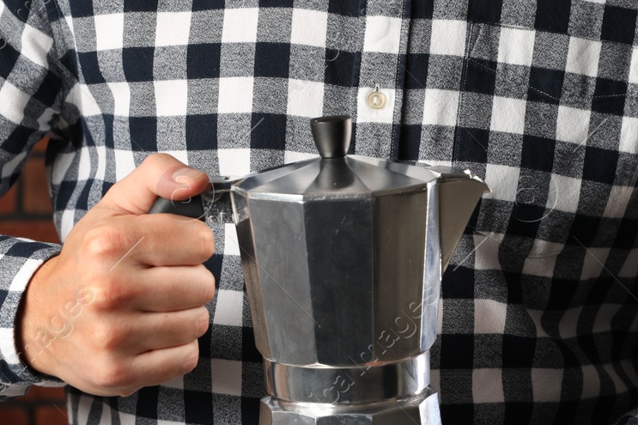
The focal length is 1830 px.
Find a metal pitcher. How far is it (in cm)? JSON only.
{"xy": [347, 347], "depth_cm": 102.4}
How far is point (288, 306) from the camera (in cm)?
102.6
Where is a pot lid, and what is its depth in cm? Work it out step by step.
Pixel: (336, 170)
Opposite edges: (233, 184), (434, 171)
Size in pixels = √((434 - 233)² + (184 - 171)²) = 201 px
True size ≈ 11.1 cm
Depth = focal length · true size / size in pixels = 1830 · 11.1 / 201 = 101.1 cm
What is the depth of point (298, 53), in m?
1.142
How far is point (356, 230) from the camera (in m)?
1.011
